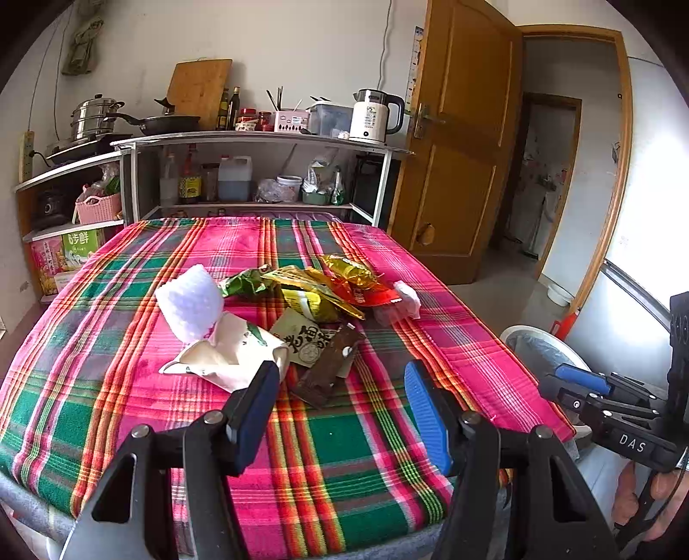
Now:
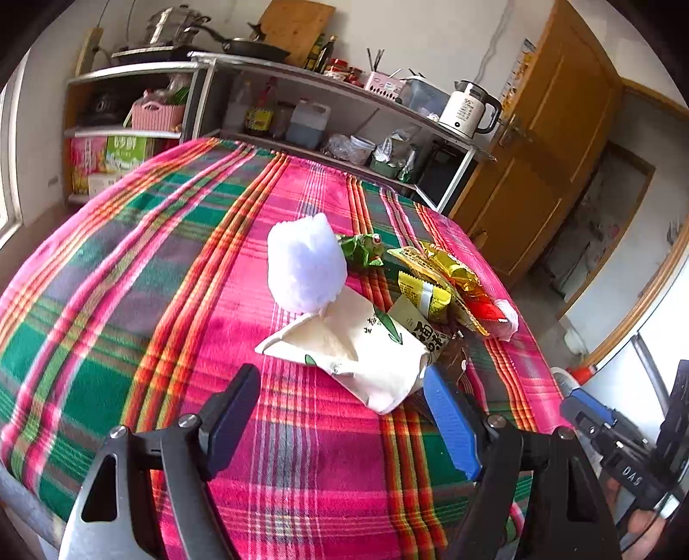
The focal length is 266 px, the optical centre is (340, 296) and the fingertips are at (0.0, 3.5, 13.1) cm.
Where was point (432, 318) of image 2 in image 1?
[319, 319]
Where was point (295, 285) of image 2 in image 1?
[180, 323]
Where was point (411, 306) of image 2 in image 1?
[296, 315]
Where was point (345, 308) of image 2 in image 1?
[228, 330]
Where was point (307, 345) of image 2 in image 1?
[196, 362]
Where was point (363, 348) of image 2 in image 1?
[241, 356]
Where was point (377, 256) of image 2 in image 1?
[261, 282]
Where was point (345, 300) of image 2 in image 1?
[228, 325]
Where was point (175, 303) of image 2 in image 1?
[117, 356]
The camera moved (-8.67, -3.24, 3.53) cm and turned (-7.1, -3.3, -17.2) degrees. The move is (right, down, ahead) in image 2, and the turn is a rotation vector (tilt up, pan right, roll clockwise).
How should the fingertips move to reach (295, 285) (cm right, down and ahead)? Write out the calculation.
In image 1: (180, 323)
Lens distortion: too large to triangulate
Depth: about 15.2 cm
Right of the camera = (x - centre x) * depth / focal length = (295 - 340) * 15.2 / 266 = -2.6 cm
Down from the camera = (y - centre y) * depth / focal length = (285 - 296) * 15.2 / 266 = -0.6 cm
Offset = (right, down, depth) - fingertips = (-2.6, -0.6, 15.2) - (0.0, 3.5, 13.1) = (-2.6, -4.1, 2.1) cm
Between the fingers? no
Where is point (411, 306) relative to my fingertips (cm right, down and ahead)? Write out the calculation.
In image 1: (296, 315)
Lens distortion: small
Corrected for the turn = (296, 315) rotated by (7.1, 3.3, 17.2) degrees = (313, 271)
Parallax in x = 313 - 411 = -98 px
Pixels from centre = 313 - 340 = -27 px
Depth = (focal length * move right - pixels from centre * move ahead) / parallax = (266 * (-8.67) - (-27) * 3.53) / (-98) = (-2306.22 - (-95.31)) / (-98) = -2210.91 / (-98) = 22.6 cm
Right of the camera: about 6.2 cm
Down from the camera: about 0.9 cm
Offset = (right, down, depth) - fingertips = (6.2, 0.9, 22.6) - (0.0, 3.5, 13.1) = (6.2, -2.6, 9.5) cm
Between the fingers? no
